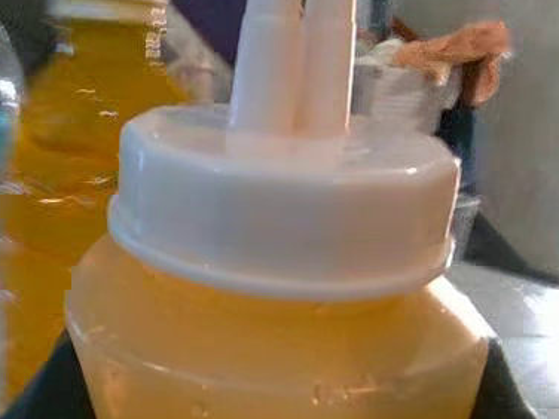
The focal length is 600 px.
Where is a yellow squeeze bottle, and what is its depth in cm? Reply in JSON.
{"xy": [222, 382], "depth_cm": 5.7}
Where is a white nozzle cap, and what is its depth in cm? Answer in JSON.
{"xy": [284, 219], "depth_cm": 5.6}
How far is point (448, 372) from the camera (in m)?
0.060
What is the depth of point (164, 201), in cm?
5.9
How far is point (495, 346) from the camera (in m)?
0.067
